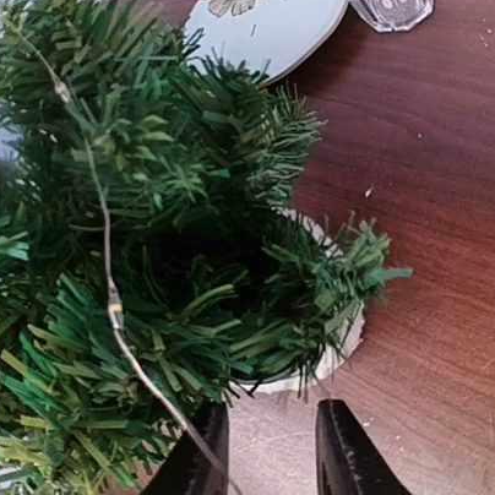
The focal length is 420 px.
The distance separating the flower-patterned plate at (272, 7) from the fingertips is 38 centimeters.
